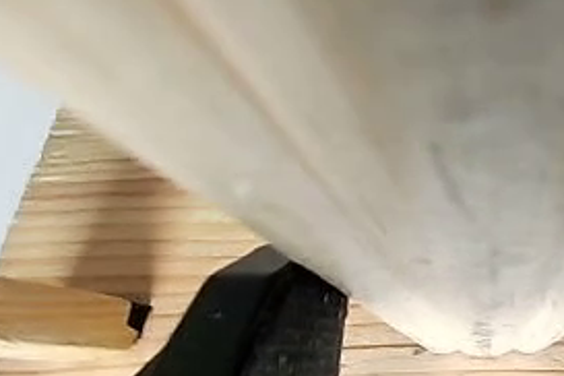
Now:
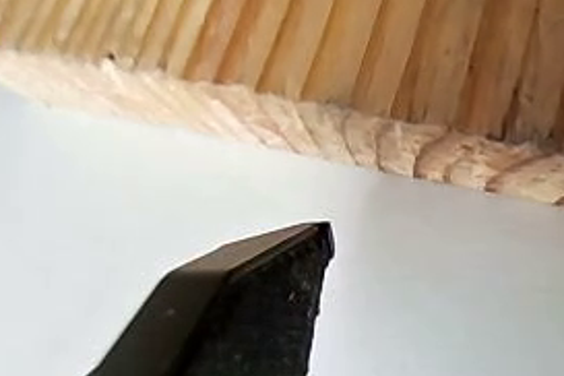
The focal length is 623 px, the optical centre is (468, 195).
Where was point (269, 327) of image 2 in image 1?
on the gripper
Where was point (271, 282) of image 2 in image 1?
on the gripper
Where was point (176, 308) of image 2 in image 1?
on the gripper
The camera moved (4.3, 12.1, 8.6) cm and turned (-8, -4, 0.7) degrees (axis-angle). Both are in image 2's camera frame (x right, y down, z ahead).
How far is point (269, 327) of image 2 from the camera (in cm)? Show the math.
In image 1: it moves with the camera, so can't triangulate
Depth ≈ 7.6 cm
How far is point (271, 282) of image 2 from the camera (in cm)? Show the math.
In image 1: it moves with the camera, so can't triangulate
Depth ≈ 7.7 cm
